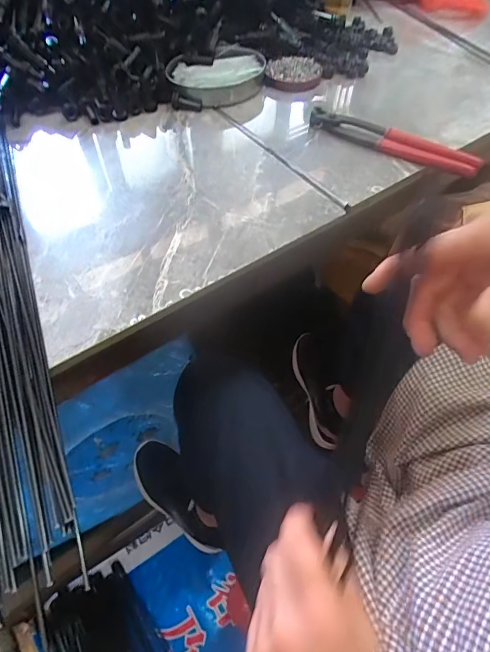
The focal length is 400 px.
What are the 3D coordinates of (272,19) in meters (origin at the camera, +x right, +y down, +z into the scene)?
(0.041, -0.452, 0.584)

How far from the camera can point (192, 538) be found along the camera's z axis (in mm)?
779

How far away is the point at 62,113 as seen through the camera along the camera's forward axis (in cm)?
49.1

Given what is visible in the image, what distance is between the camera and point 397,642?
11.87 inches

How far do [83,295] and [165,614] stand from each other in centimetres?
78.7

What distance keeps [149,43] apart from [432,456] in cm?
62.3

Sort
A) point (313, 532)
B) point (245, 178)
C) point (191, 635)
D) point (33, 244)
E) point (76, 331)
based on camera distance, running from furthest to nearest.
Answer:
point (191, 635) → point (245, 178) → point (33, 244) → point (76, 331) → point (313, 532)

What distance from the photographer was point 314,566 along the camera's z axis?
0.728 feet

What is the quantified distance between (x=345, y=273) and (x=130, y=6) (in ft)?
2.44

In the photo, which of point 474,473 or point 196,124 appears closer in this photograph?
point 474,473

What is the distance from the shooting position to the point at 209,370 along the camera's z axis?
1.750 ft

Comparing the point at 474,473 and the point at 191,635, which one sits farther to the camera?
the point at 191,635

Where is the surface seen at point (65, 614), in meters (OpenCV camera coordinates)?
(-0.358, 0.577, 0.790)

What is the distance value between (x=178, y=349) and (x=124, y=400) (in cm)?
20.2

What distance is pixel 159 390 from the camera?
1.09 metres

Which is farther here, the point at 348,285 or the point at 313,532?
the point at 348,285

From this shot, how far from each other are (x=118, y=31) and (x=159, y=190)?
11.12 inches

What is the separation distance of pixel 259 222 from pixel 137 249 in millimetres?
123

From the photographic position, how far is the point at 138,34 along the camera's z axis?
52.9 cm

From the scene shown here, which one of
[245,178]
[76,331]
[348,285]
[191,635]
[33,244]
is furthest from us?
[348,285]

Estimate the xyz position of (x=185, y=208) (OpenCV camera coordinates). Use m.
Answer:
(-0.062, -0.122, 0.407)

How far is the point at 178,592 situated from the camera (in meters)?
0.84

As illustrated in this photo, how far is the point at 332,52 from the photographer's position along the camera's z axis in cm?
57.2
